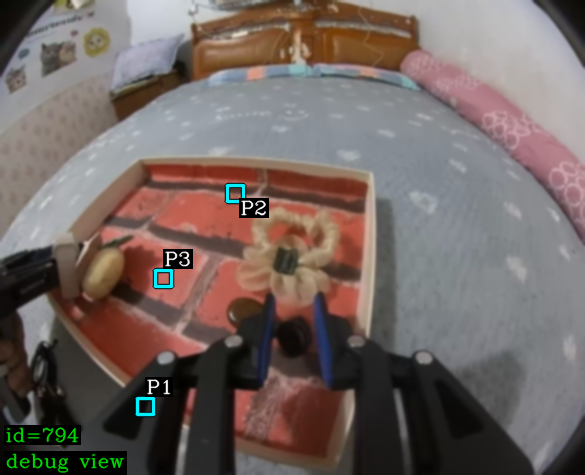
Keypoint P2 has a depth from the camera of 24.3 centimeters.
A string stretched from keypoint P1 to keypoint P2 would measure 22.7 centimeters.
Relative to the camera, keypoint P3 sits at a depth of 16.9 centimeters.
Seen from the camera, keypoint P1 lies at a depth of 4.2 centimeters.
